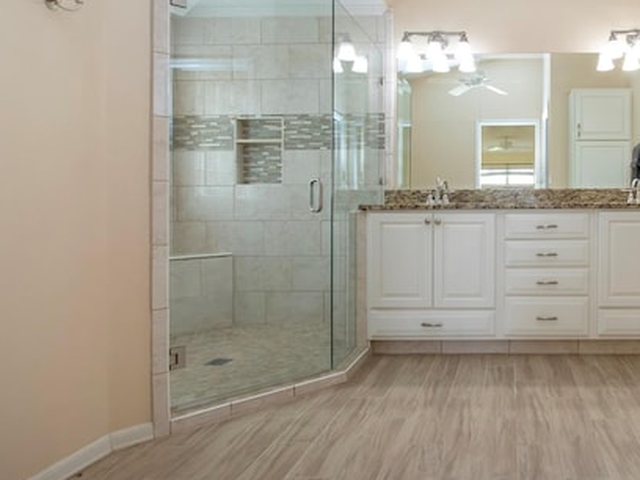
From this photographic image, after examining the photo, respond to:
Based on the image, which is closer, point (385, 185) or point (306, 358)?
point (306, 358)

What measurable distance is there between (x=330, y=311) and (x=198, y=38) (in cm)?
178

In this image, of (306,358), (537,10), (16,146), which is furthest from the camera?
(537,10)

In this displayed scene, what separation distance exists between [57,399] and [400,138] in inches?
106

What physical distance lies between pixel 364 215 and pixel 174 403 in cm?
160

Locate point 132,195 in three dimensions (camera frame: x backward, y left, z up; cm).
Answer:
(-220, 65, 16)

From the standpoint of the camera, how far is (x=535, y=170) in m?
3.85

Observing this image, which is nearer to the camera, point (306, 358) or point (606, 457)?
point (606, 457)

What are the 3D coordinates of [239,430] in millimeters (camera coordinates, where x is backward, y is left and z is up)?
(-2368, 296, -709)

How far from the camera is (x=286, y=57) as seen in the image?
3.64 meters

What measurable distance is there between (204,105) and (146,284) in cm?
184

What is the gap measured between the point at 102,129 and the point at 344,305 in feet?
5.71

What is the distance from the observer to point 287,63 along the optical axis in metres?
3.64

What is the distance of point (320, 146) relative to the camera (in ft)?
11.3

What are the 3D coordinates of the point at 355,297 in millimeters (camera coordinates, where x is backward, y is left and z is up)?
(-3576, -210, -330)

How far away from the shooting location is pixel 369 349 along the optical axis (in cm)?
359

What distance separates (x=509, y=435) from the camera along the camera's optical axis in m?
2.21

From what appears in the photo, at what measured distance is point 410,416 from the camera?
2.48 meters

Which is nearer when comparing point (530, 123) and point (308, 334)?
point (308, 334)

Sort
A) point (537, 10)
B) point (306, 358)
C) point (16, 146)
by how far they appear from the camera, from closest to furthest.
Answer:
point (16, 146) → point (306, 358) → point (537, 10)

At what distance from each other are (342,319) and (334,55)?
145 cm

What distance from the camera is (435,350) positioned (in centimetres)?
362

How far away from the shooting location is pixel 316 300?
3.37 metres
